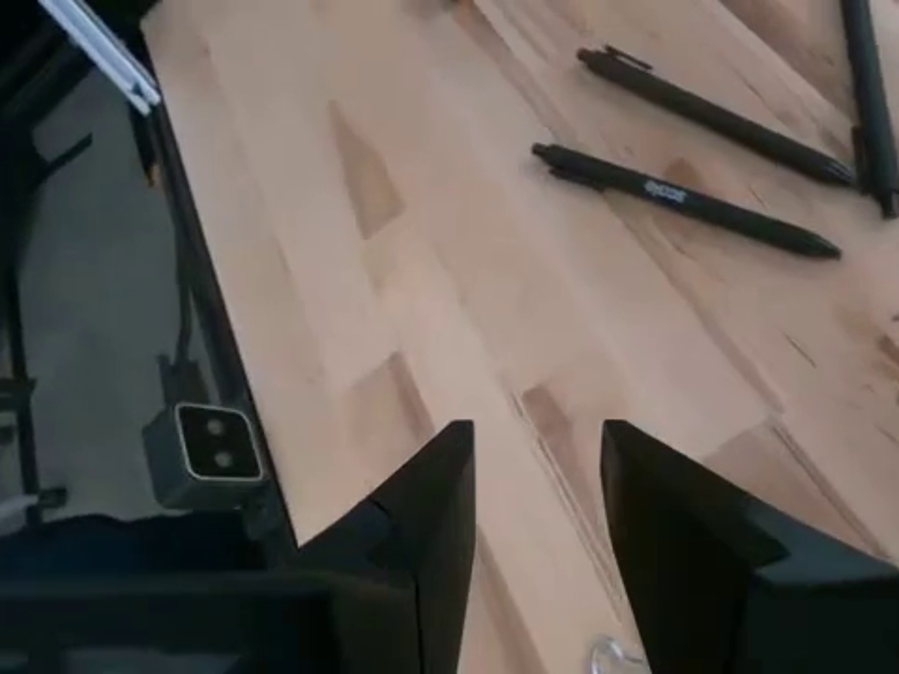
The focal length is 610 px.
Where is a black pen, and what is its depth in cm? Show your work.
Location: (579, 169)
Opposite edges: (534, 153), (840, 255)
Size in pixels = sqrt((840 - 534)^2 + (255 - 153)^2) = 323 px
True size ≈ 13.9 cm
Depth = focal length * true size / size in pixels = 610 * 13.9 / 323 = 26.3 cm
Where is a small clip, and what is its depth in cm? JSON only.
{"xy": [624, 57], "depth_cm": 28.7}
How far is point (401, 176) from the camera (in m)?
0.335
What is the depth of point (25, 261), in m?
2.134
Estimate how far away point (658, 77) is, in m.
0.275
